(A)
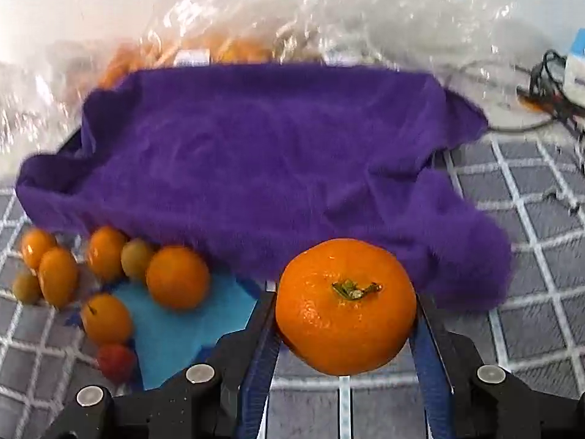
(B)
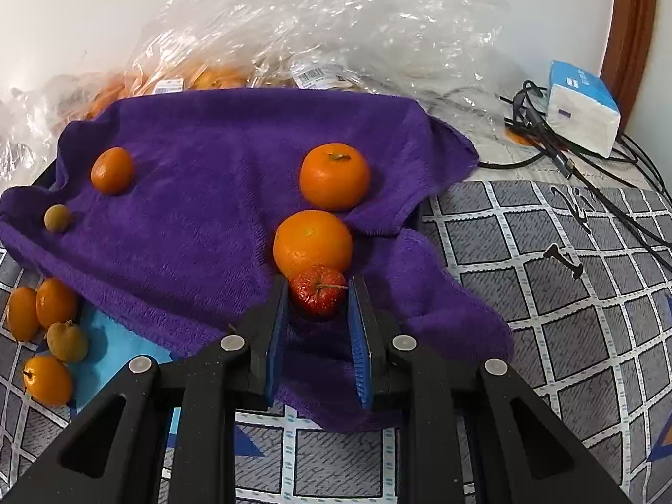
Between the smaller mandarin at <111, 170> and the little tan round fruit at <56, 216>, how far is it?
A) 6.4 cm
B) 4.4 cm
A)

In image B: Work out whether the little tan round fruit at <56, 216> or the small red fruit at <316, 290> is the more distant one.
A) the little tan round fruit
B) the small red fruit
A)

